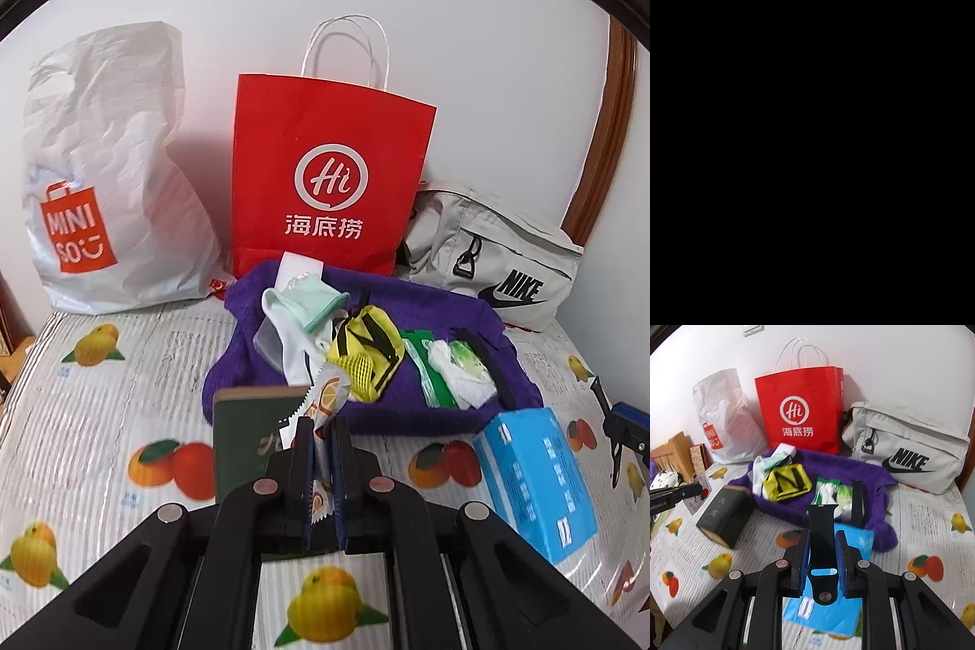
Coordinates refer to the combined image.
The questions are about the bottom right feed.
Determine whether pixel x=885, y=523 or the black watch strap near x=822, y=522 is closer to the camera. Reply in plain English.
It's the black watch strap near x=822, y=522.
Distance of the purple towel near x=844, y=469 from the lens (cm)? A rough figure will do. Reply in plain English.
About 40 centimetres.
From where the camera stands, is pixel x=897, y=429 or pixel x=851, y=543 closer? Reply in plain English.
That's pixel x=851, y=543.
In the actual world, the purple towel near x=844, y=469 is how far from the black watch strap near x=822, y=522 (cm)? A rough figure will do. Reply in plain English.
The distance is about 29 centimetres.
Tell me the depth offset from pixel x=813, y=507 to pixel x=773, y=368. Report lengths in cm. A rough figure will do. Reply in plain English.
Depth difference is 27 centimetres.
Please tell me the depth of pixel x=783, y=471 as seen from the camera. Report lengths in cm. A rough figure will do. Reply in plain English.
It's 35 centimetres away.
